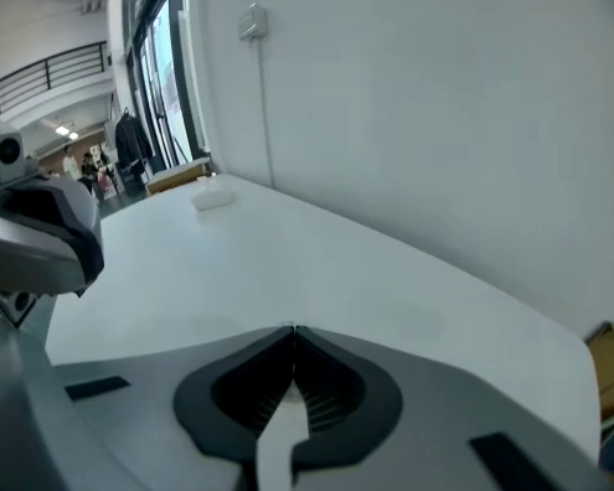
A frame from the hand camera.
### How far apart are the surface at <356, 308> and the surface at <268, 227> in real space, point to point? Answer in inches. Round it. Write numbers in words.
nine inches

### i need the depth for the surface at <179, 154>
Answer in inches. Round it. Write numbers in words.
seventy-three inches

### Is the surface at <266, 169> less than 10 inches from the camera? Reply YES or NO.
NO

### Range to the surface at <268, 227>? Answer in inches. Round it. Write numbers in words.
fourteen inches

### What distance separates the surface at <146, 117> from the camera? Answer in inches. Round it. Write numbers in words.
seventy-seven inches

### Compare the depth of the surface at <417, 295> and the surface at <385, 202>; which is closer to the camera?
the surface at <417, 295>

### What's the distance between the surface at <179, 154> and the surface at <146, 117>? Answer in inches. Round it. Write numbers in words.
forty-nine inches

